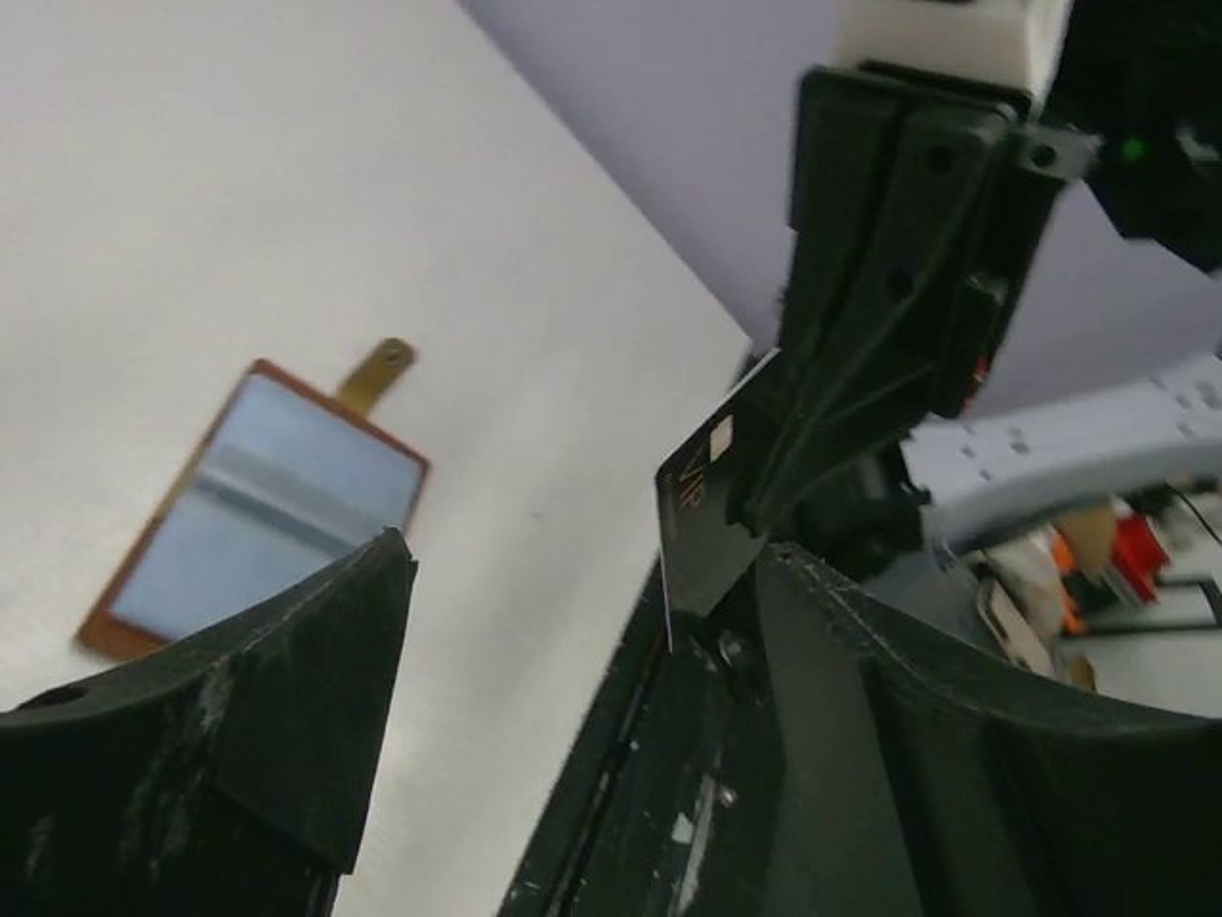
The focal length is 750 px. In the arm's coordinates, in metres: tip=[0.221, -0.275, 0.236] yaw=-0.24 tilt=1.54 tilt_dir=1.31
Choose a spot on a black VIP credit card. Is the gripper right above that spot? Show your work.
Black VIP credit card: at (711, 549)
Spot straight below the gripper: (229, 784)
Gap right in the image ≈ 0.062 m
Gap up in the image ≈ 0.037 m
Image right, in the arm's axes = (cos(yaw), sin(yaw)) = (cos(-0.24), sin(-0.24)) = (0.971, -0.238)
Image up, in the arm's axes = (-sin(yaw), cos(yaw)) = (0.238, 0.971)
Move = gap right * image right + gap up * image up = 0.062 * (0.971, -0.238) + 0.037 * (0.238, 0.971) = (0.069, 0.021) m
Target = tip + move = (0.221, -0.275) + (0.069, 0.021) = (0.290, -0.254) m
Length of the move = sqrt(0.069^2 + 0.021^2) = 0.072 m
Lined up (within 0.02 m)? 0.072 >= 0.02, so no
